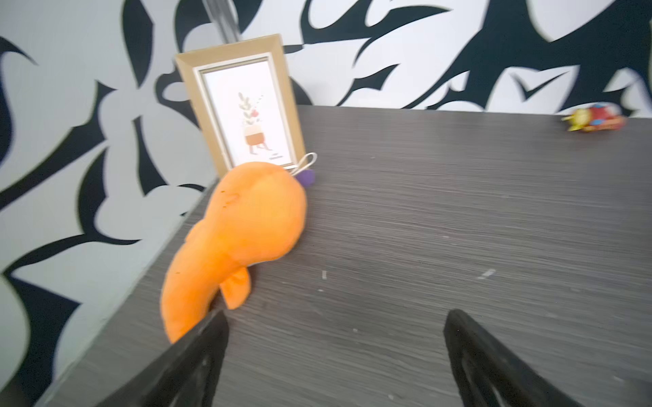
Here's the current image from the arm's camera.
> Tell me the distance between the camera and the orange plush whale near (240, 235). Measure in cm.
It's 24.4 cm away.
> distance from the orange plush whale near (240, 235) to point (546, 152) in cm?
Looks like 48.1 cm.
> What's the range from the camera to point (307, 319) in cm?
25.0 cm from the camera.
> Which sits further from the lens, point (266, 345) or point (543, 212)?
Looks like point (543, 212).
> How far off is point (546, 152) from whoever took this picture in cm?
The camera is 37.4 cm from point (546, 152).
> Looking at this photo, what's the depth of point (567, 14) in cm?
Point (567, 14) sits about 35.7 cm away.
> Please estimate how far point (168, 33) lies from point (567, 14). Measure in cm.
I get 65.4 cm.
